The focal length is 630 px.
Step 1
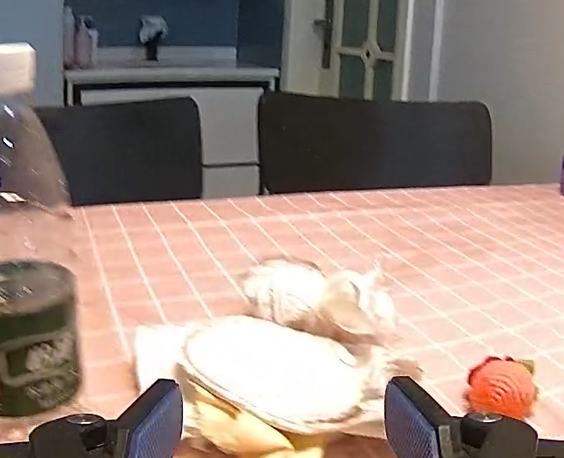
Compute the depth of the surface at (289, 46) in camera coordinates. 2135 mm
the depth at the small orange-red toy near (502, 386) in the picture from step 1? 366 mm
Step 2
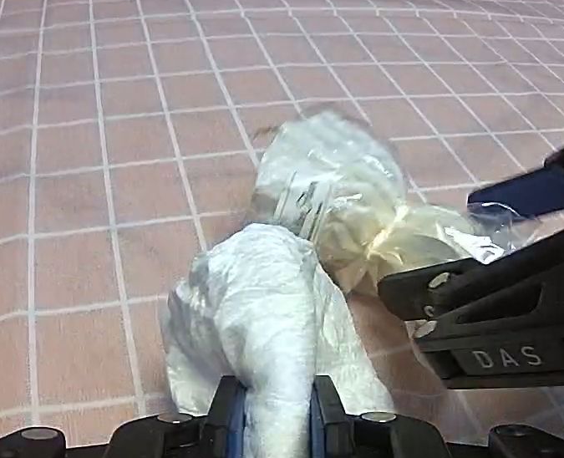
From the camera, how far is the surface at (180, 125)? 340 mm
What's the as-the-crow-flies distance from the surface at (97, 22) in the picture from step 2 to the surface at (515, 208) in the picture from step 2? 336 mm
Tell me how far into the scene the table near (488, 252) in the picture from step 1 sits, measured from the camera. 685 mm
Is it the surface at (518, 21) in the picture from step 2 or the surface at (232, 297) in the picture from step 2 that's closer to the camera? the surface at (232, 297) in the picture from step 2
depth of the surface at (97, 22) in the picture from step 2 433 mm
